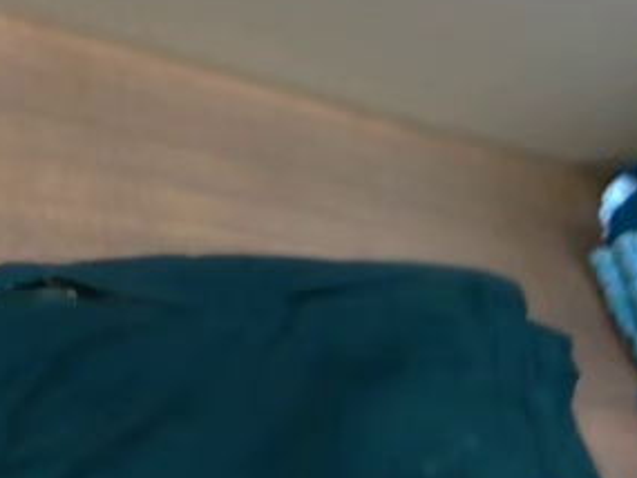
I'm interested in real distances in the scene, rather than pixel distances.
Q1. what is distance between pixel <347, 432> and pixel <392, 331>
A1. 3.9 in

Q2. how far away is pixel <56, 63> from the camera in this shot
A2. 19.5 in

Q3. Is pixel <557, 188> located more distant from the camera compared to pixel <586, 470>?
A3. Yes

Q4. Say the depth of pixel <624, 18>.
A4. 26.1 in

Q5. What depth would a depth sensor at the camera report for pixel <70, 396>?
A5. 13.8 in

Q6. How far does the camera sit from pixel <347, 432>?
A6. 17.7 in

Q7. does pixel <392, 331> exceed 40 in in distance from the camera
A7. No

